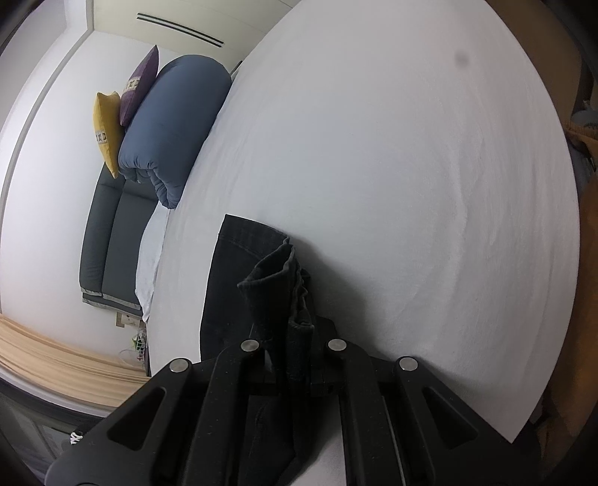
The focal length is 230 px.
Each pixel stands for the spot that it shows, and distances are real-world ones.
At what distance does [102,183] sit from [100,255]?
1.812 feet

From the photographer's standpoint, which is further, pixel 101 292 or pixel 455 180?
pixel 101 292

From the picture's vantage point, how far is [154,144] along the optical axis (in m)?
0.640

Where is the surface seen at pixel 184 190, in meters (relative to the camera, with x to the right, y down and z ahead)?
(-0.444, -0.232, 0.830)

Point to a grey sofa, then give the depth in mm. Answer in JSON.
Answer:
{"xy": [112, 239], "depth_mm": 1372}

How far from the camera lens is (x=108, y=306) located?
1.412m

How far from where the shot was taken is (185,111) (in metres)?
0.672

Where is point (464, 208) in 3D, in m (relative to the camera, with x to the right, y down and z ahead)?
(0.083, -0.020, 0.092)

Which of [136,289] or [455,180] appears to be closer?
[455,180]

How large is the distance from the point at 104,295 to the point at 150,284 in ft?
2.200

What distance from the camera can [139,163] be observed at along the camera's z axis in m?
0.660

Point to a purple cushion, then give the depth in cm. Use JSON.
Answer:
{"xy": [140, 86], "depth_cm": 62.3}

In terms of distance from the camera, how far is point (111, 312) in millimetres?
1493

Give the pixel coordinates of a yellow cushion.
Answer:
(107,131)

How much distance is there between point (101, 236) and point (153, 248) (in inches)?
22.46

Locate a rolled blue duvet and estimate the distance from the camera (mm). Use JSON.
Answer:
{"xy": [176, 123], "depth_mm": 663}

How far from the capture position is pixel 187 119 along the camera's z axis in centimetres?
68.1

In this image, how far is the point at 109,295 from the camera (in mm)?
1399

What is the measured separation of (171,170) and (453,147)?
848 mm

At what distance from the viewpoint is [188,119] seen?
0.684m

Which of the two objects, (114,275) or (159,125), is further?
(114,275)
